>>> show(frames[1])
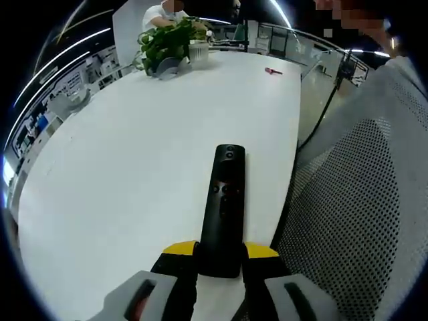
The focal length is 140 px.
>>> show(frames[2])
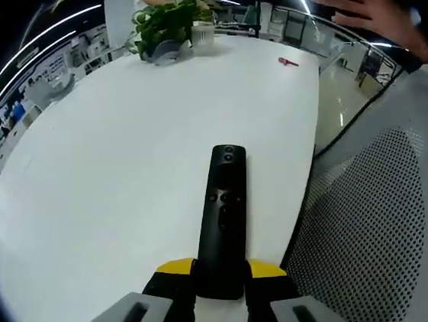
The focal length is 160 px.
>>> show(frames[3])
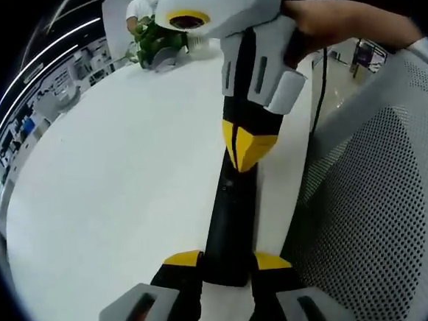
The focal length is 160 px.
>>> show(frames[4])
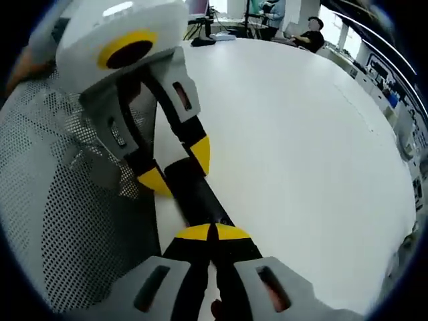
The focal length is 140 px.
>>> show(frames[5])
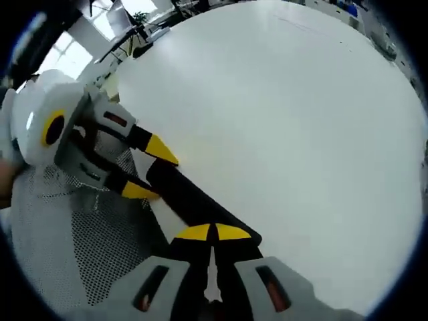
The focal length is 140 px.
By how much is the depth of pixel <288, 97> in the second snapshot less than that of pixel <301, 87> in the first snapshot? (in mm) 101 millimeters.
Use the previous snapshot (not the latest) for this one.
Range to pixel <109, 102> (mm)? 78 millimeters.
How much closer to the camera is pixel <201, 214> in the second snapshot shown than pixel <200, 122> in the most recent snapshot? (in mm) 40 millimeters.
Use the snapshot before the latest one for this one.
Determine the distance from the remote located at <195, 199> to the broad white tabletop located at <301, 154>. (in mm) 161 millimeters.
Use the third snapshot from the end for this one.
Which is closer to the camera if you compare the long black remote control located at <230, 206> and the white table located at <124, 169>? The long black remote control.
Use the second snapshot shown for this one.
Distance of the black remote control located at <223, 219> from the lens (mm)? 120 millimeters.
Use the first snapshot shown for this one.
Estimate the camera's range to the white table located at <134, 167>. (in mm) 179 millimeters.
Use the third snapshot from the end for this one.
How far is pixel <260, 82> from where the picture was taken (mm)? 95 millimeters.
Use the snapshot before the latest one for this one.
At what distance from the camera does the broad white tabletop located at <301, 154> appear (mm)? 179 millimeters.
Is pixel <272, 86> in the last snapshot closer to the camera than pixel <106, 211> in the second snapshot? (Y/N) N.
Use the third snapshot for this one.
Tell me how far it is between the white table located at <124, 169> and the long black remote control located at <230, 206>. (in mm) 157 millimeters.
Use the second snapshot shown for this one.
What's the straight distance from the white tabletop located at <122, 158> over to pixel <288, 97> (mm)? 326 millimeters.
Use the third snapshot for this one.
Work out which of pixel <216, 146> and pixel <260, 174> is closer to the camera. Pixel <260, 174>.
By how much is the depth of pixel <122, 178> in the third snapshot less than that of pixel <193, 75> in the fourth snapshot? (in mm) 101 millimeters.
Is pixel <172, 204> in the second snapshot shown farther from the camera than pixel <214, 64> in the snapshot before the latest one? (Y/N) N.
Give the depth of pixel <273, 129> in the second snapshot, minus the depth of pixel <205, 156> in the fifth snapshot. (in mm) 56 millimeters.
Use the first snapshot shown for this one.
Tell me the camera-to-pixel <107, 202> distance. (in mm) 144 millimeters.
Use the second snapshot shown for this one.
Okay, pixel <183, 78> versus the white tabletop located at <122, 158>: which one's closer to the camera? The white tabletop located at <122, 158>.
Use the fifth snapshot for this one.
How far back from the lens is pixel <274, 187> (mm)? 133 millimeters.
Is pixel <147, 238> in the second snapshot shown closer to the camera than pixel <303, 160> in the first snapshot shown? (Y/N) Y.
